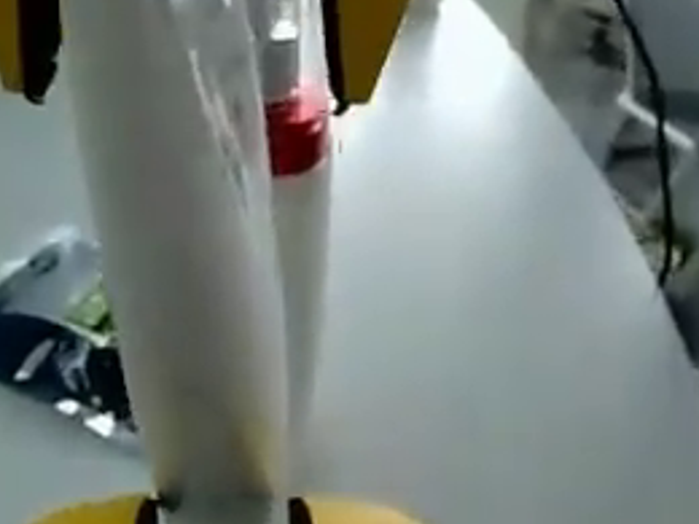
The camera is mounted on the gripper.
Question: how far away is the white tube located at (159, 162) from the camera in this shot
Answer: 64 mm, roughly.

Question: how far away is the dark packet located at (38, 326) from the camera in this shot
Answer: 232 mm, roughly.

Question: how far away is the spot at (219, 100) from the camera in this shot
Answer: 68 mm, roughly.

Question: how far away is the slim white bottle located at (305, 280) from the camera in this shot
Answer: 138 mm, roughly.

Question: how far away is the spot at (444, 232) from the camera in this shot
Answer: 328 mm, roughly.

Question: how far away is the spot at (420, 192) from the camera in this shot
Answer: 363 mm, roughly.

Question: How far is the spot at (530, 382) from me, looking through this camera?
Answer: About 238 mm from the camera.

